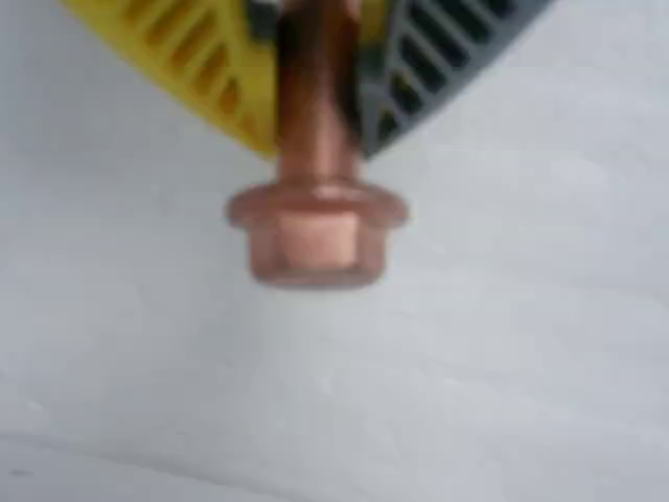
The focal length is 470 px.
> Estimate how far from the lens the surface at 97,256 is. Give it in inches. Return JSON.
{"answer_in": 8.5}
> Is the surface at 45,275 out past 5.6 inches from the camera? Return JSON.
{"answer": true}
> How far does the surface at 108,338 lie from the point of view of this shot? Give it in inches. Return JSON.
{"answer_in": 8.4}
